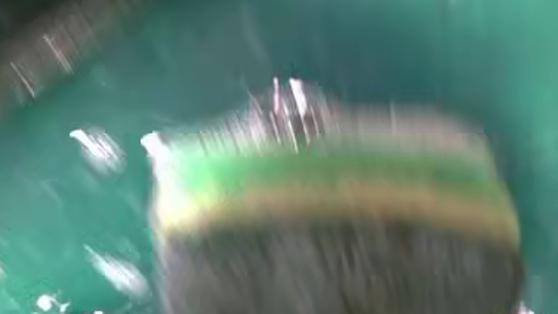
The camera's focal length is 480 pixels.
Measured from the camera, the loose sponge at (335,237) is 9 centimetres away.
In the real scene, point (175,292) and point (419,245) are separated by 5 centimetres, point to point.
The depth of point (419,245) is 9 centimetres.
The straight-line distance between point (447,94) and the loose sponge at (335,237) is 3 centimetres.
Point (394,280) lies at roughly 10 centimetres from the camera.
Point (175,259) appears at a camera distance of 10 centimetres.
